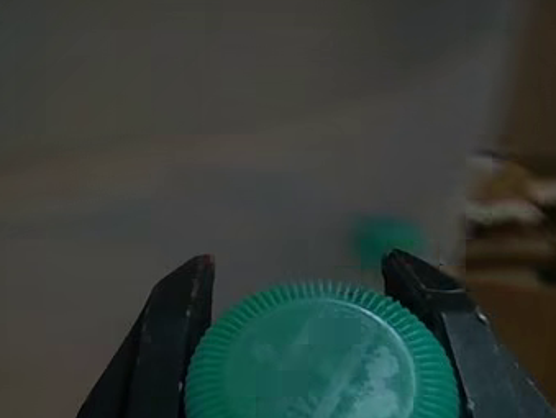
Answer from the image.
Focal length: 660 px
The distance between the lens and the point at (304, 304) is 3.0 in.
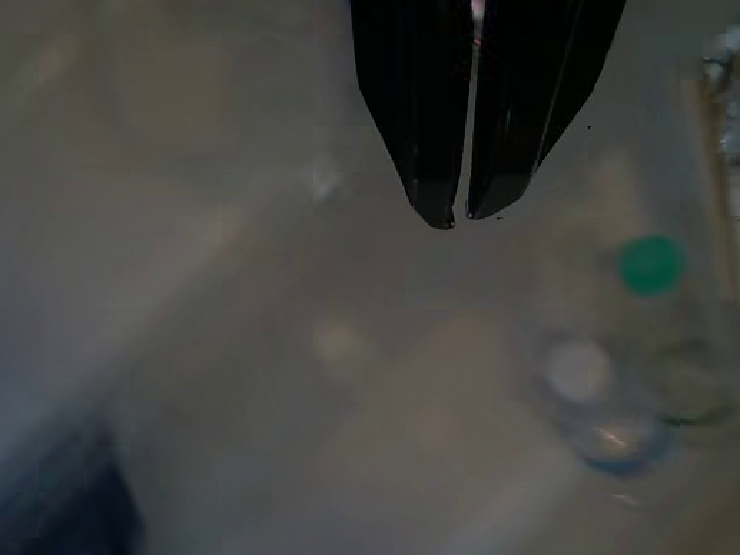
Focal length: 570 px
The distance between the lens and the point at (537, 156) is 3.3 in.
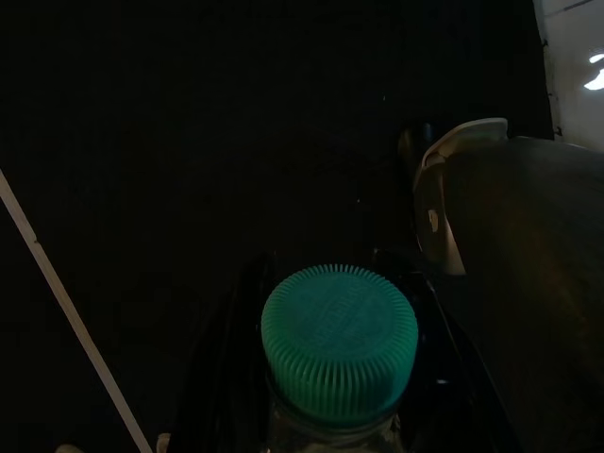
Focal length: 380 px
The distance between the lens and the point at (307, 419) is 2.5 in.
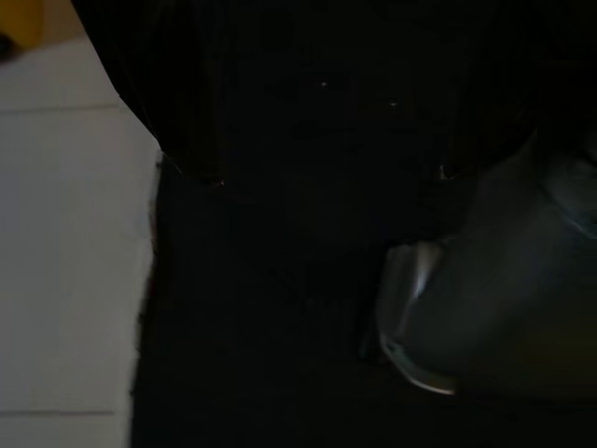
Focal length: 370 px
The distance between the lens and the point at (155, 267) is 21.6 in.
